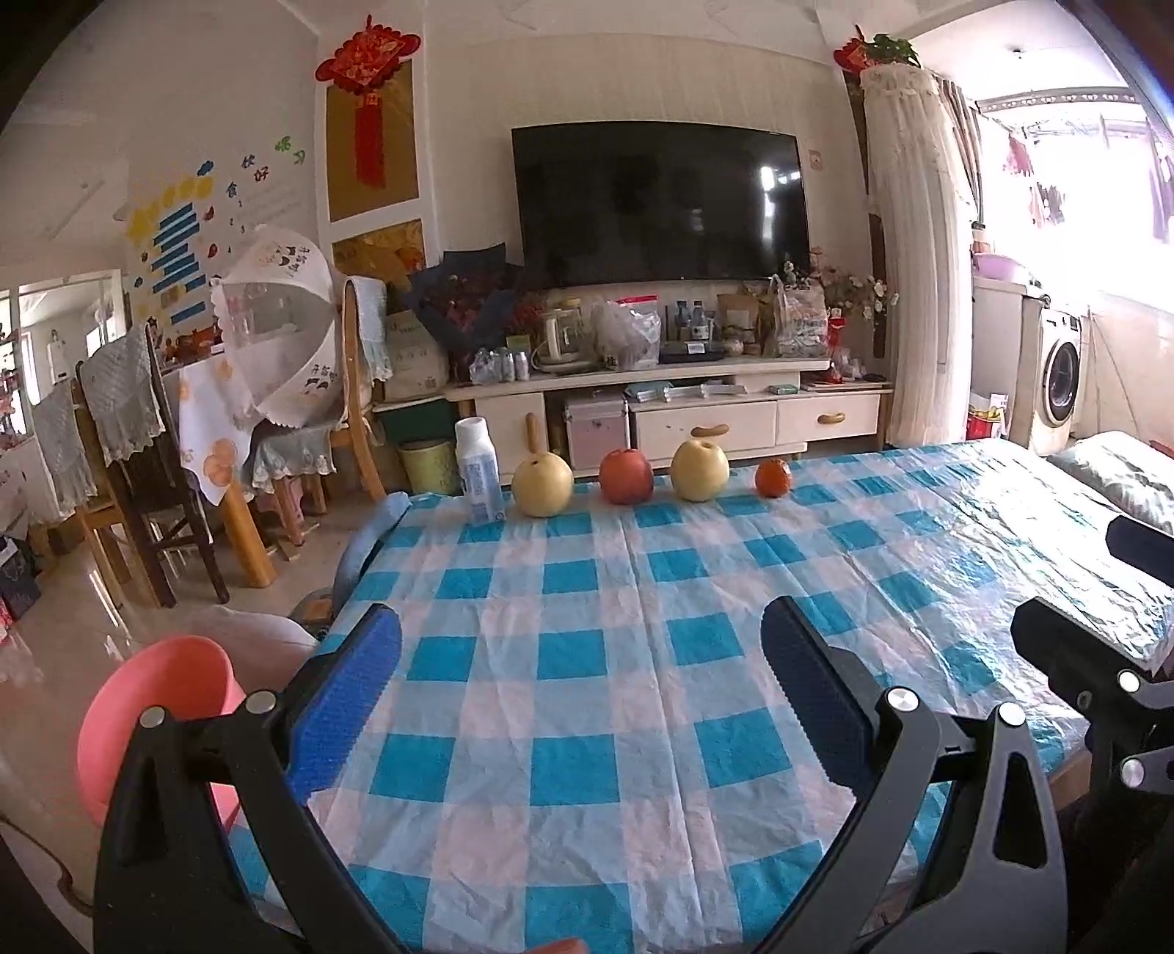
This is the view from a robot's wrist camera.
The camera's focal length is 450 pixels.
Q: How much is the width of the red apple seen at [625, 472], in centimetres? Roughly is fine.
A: 7 centimetres
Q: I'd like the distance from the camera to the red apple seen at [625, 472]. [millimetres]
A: 574 millimetres
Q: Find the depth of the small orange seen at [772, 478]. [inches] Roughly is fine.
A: 22 inches
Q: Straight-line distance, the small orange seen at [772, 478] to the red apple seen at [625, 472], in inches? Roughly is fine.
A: 8 inches
